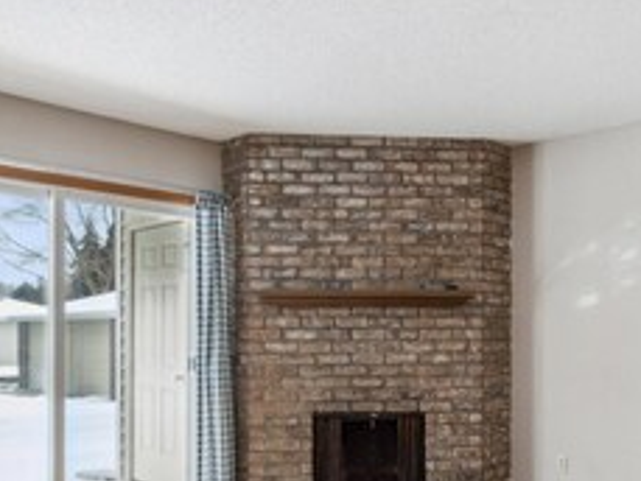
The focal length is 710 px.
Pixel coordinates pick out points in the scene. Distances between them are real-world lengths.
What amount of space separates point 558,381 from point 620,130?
1750mm

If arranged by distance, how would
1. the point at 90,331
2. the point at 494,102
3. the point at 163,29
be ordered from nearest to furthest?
the point at 163,29 < the point at 494,102 < the point at 90,331

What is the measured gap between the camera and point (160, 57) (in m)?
3.76

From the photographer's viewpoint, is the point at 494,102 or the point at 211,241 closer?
the point at 494,102

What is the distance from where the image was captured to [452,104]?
4263mm

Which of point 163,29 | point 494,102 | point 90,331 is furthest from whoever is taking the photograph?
point 90,331

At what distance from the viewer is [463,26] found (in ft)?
10.5

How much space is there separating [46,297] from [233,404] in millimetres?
1342

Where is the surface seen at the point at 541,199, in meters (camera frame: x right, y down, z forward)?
(1.60, -0.28, 4.98)

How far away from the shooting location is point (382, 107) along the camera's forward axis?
14.3ft

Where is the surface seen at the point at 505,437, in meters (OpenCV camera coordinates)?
(1.35, 1.44, 4.88)

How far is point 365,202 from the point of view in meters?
4.96

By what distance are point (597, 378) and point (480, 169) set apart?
166cm

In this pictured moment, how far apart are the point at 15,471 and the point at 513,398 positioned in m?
3.32

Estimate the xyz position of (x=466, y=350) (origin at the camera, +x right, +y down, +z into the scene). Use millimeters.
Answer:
(1029, 777, 4794)

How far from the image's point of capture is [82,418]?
4770 millimetres

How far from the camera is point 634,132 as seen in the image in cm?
451

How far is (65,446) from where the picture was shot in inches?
174

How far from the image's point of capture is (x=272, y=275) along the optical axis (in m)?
4.95

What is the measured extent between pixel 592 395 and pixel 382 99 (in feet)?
7.73

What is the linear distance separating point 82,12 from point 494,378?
327 centimetres

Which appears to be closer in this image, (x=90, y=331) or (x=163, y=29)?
(x=163, y=29)
